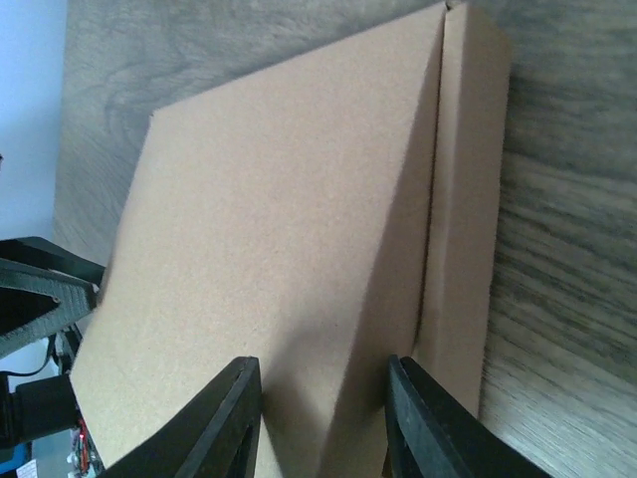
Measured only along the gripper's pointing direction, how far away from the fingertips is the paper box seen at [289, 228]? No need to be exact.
0.03 metres
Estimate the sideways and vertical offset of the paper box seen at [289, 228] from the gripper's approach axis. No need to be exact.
left by 0.01 metres; up by 0.03 metres
